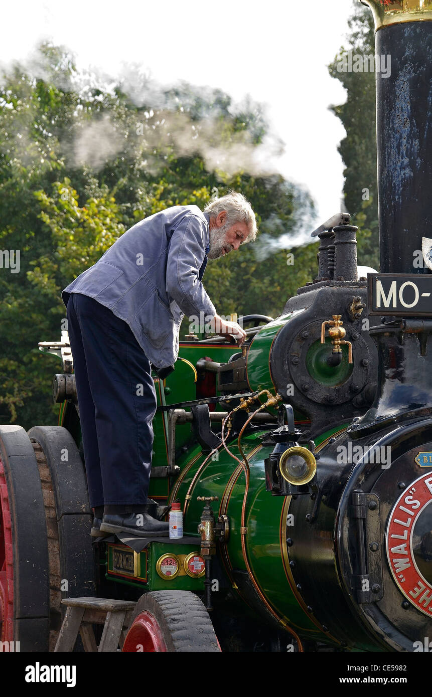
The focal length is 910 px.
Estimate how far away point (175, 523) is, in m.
3.578
